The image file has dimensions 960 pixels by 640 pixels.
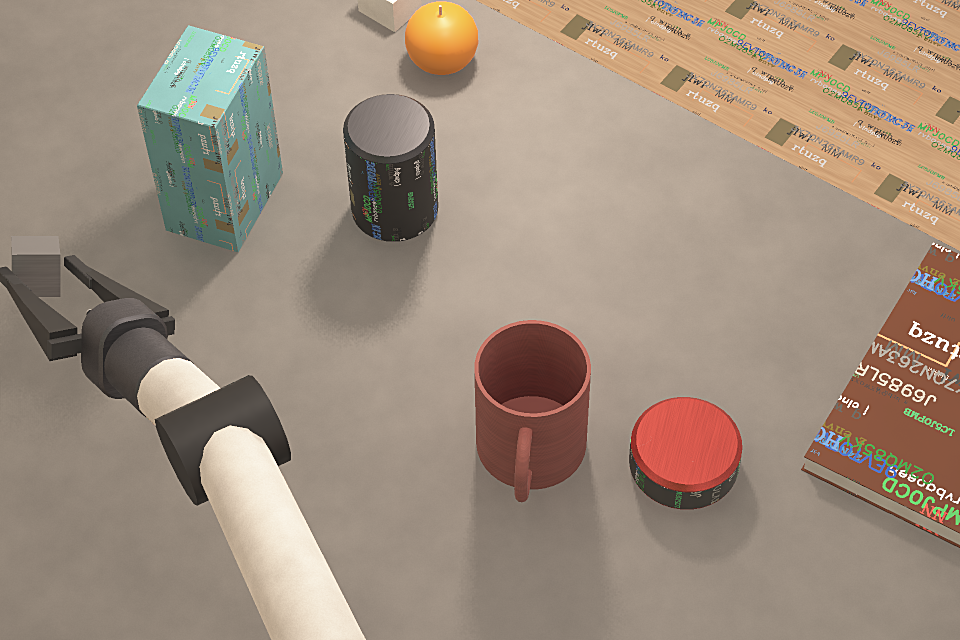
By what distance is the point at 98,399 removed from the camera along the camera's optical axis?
1565 mm

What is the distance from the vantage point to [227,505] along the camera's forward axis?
1096mm

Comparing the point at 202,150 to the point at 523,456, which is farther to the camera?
the point at 202,150

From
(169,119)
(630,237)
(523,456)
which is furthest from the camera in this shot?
(630,237)

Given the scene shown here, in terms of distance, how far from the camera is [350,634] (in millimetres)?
996

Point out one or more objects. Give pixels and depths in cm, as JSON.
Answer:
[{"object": "can", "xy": [391, 167], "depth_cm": 156.9}]

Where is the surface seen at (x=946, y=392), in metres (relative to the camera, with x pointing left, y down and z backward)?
(-0.365, 0.057, -1.535)

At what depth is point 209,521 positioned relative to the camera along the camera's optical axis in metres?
1.500

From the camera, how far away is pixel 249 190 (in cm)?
163.0

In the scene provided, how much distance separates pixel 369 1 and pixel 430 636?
0.627 meters

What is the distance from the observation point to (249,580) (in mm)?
1055

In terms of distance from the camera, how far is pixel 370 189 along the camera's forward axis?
1597 millimetres

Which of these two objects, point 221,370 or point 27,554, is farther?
point 221,370

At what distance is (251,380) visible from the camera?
3.822 feet

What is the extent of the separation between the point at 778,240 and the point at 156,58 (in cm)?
58.4

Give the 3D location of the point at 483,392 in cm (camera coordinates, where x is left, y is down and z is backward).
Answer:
(-0.3, 5.3, -144.0)

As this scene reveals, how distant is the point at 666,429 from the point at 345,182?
379 mm

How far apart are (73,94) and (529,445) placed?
0.591 metres
